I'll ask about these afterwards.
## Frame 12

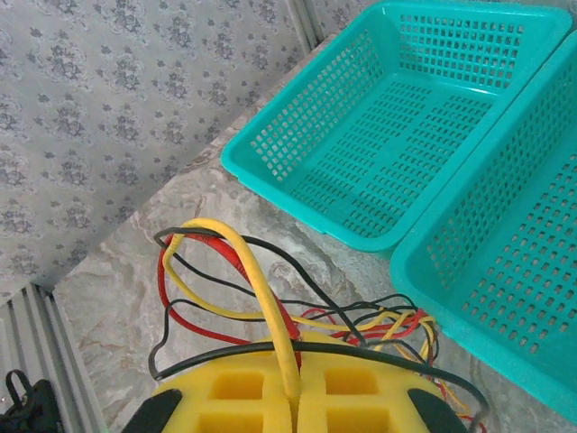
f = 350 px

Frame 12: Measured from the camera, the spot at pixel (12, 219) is 55.8 cm away.
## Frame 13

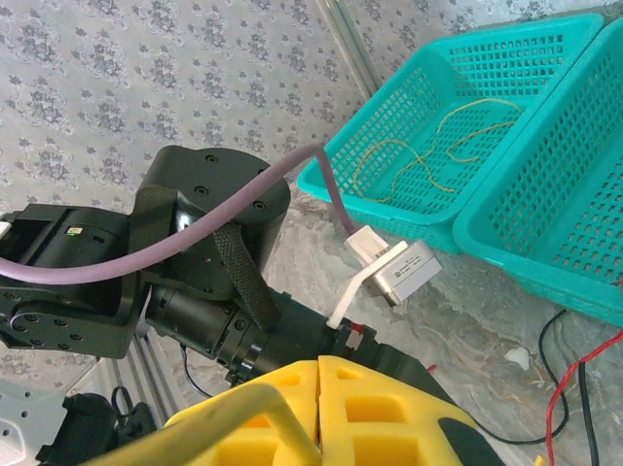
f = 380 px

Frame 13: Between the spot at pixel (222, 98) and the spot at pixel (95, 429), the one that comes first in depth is the spot at pixel (95, 429).
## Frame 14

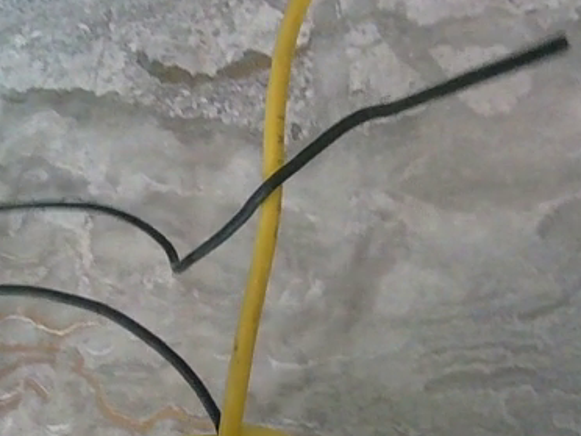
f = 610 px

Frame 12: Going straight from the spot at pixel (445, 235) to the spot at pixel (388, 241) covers 5.6 cm.
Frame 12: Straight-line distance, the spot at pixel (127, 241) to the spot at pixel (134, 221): 4.0 cm.
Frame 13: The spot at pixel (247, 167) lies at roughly 19.5 cm from the camera.
